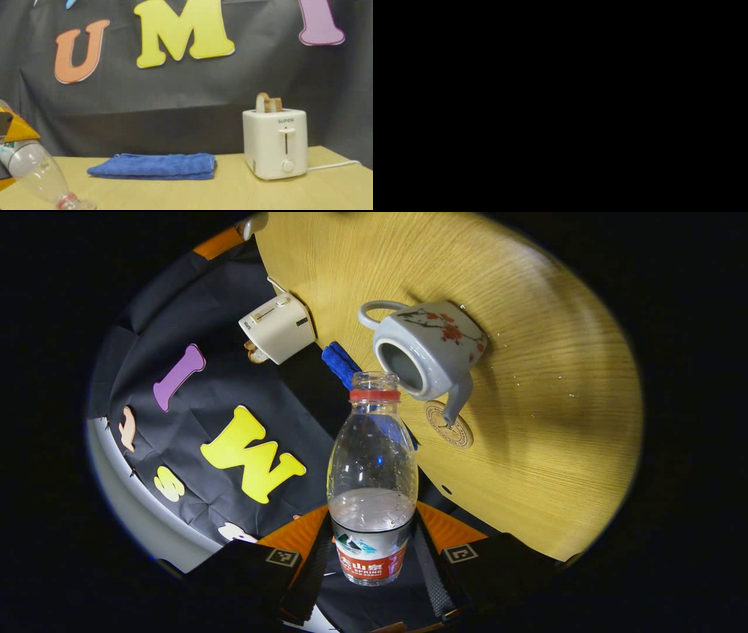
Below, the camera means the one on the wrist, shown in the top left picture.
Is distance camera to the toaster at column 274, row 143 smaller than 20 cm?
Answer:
No.
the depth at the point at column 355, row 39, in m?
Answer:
Around 0.525 m.
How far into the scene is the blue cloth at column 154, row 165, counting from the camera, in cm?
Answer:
Around 57.8 cm.
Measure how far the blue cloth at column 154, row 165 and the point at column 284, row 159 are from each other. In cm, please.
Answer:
Around 33.7 cm.
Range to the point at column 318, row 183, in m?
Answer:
Around 0.382 m.
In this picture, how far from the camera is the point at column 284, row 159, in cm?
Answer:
Around 42.9 cm.
